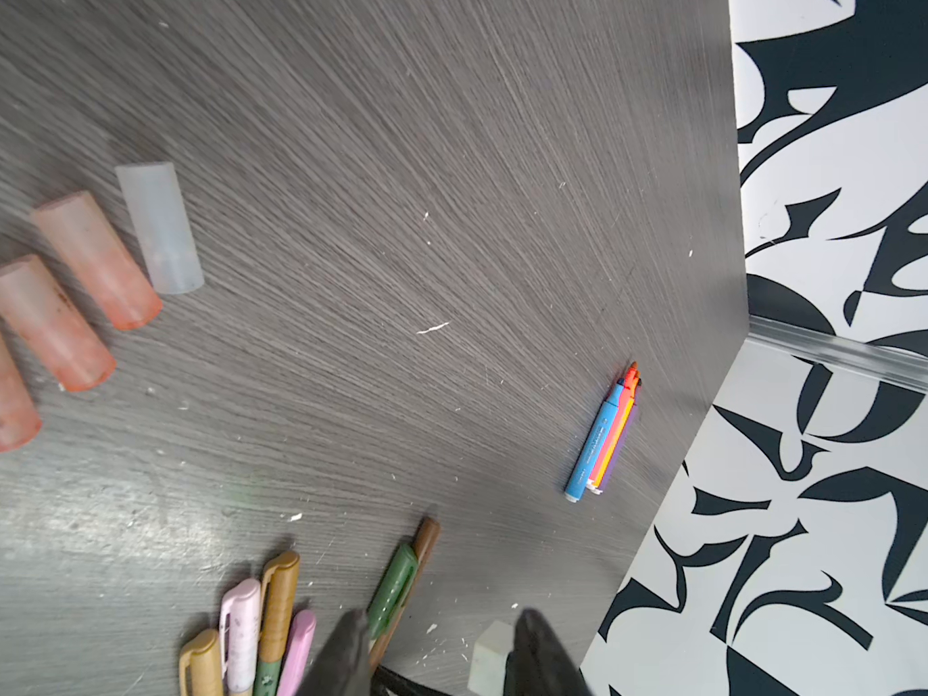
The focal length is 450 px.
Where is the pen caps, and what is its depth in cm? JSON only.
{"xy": [92, 259], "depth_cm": 13.0}
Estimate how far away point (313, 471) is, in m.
0.226
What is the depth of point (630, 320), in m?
0.426
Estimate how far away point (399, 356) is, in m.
0.240
